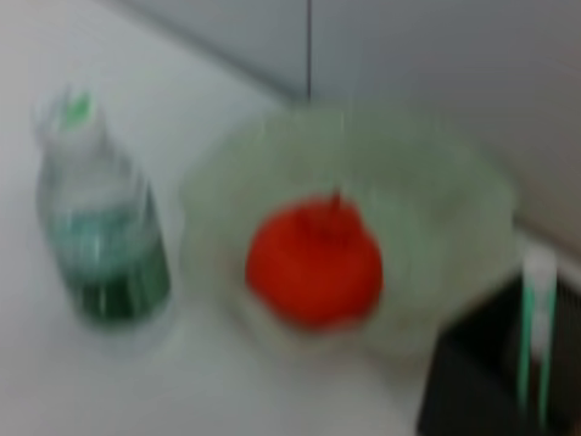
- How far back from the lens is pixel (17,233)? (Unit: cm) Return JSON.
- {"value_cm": 50.5}
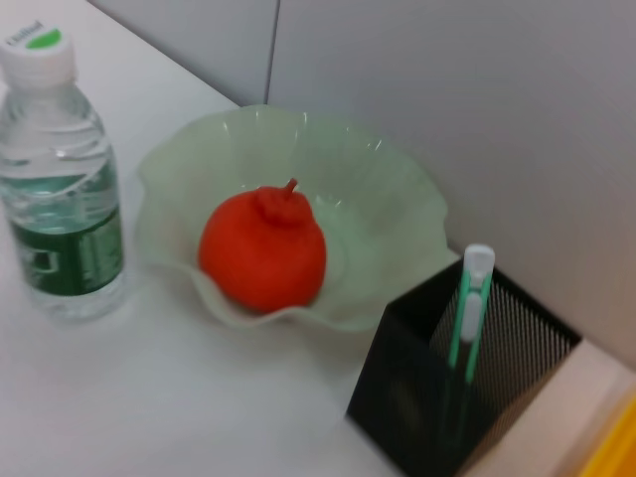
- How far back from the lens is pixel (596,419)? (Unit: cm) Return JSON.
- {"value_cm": 39.7}
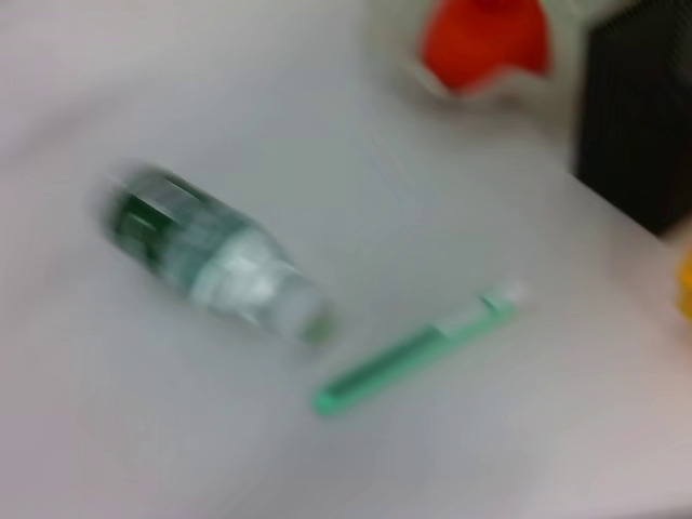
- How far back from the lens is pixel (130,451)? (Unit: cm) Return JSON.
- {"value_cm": 35.3}
